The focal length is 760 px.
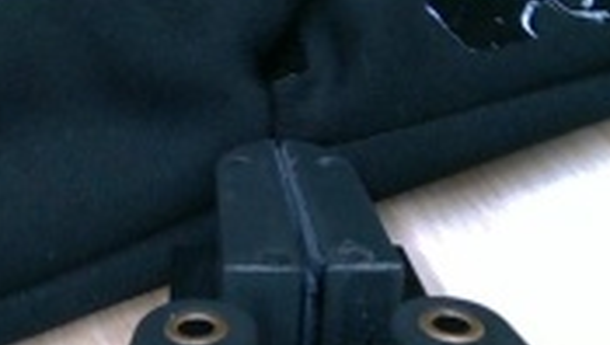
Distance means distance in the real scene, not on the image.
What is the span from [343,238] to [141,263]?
1.32 inches

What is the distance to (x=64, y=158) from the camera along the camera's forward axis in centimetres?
9.6

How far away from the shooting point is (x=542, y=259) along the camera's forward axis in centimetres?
11.5

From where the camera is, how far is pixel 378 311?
2.84 inches

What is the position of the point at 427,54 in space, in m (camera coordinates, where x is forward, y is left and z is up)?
(0.103, -0.016, 0.016)

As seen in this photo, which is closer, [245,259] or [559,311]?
[245,259]

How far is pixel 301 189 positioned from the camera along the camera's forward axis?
0.084 meters

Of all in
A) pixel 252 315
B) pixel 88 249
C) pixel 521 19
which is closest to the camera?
pixel 252 315

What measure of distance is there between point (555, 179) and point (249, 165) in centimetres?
5.4

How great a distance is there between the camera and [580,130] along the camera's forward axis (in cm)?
12.4

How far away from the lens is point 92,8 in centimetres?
9.9

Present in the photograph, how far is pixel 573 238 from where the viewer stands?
0.117 m

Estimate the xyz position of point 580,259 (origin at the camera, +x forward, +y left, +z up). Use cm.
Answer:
(11.5, -3.9, -1.3)

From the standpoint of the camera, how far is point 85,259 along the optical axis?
95 millimetres

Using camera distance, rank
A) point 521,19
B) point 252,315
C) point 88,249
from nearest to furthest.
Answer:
1. point 252,315
2. point 88,249
3. point 521,19

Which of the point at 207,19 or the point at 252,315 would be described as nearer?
the point at 252,315

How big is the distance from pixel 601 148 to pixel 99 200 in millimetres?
77

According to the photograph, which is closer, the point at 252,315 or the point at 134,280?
the point at 252,315

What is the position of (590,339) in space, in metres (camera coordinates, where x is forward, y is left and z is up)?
(0.111, -0.039, -0.023)

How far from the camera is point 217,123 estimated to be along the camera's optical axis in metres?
0.099

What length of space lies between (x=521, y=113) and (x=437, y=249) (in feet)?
0.077

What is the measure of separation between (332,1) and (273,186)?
3.4 centimetres
